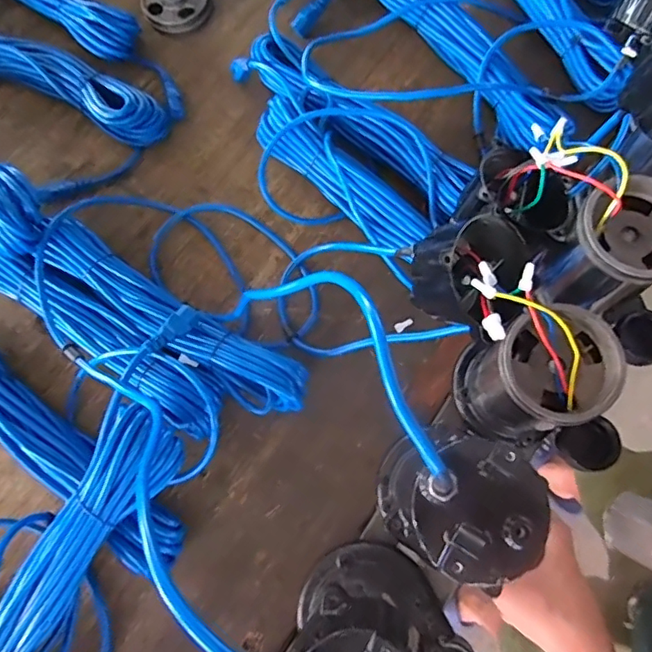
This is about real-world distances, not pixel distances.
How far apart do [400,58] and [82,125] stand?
1.387ft

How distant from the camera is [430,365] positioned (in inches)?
23.32

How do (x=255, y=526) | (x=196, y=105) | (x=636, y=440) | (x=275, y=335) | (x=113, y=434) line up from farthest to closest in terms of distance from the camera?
(x=636, y=440) → (x=196, y=105) → (x=275, y=335) → (x=255, y=526) → (x=113, y=434)

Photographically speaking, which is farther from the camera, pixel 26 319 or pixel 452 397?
pixel 26 319

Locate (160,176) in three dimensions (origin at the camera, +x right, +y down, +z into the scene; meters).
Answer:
(-0.206, -0.189, 0.675)

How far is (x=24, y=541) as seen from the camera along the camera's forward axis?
592mm

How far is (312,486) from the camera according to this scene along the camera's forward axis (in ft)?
1.868

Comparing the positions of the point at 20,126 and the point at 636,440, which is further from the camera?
the point at 636,440

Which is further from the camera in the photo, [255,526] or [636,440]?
[636,440]

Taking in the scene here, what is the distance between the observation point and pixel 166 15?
0.702 meters

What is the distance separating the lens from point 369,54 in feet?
2.299

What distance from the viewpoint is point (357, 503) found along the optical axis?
1.851 ft

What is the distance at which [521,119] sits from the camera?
1.995 feet

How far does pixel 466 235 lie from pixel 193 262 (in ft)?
1.052

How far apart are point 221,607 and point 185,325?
0.276 m

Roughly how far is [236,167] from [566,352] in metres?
0.451

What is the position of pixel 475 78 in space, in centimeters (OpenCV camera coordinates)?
(18.7, -30.8, 64.5)

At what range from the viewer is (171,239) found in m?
0.659

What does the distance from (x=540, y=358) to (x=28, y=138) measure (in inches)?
26.64

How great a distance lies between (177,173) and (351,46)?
0.288 meters

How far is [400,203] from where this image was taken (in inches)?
23.38

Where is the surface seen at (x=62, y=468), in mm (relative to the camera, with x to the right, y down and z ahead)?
(-256, 138, 545)

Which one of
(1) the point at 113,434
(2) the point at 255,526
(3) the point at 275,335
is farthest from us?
(3) the point at 275,335
